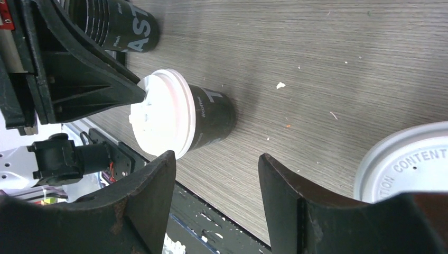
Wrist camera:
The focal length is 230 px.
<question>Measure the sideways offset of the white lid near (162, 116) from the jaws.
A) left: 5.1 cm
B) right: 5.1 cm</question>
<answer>A)</answer>
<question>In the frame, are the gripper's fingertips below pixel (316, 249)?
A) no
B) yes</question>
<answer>A)</answer>
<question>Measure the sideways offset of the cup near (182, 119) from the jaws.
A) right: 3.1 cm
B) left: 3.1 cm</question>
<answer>B)</answer>
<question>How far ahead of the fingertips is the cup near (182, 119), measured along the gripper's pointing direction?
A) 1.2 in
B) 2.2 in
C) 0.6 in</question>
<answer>B)</answer>
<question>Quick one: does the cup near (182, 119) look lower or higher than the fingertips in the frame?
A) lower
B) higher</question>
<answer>B)</answer>
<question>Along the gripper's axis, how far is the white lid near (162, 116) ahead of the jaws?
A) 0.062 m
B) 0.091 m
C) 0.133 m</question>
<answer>A)</answer>
